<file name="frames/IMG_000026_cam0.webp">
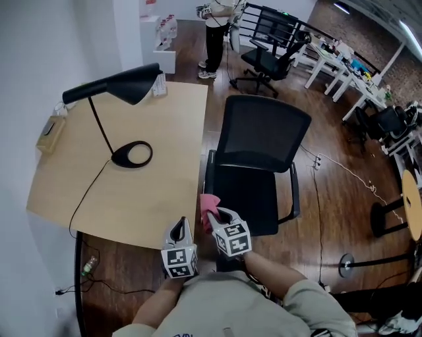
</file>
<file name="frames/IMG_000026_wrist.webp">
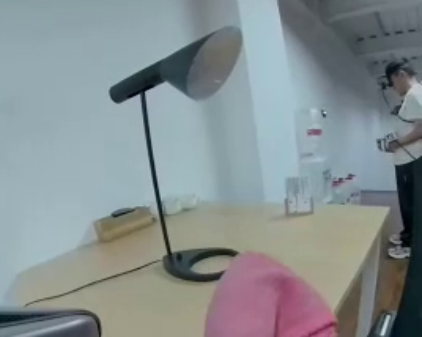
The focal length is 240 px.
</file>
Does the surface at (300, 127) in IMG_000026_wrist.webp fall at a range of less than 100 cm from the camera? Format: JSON {"answer": false}
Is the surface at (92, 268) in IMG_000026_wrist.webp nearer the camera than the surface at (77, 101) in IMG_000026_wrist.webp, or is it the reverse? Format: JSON {"answer": "surface at (92, 268) in IMG_000026_wrist.webp"}
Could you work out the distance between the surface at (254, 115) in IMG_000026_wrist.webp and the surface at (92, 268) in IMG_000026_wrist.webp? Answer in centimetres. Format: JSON {"answer_cm": 117}
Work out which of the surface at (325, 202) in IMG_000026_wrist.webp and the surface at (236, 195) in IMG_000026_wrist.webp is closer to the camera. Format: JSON {"answer": "surface at (236, 195) in IMG_000026_wrist.webp"}
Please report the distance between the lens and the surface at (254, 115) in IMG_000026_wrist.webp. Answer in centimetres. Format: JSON {"answer_cm": 145}
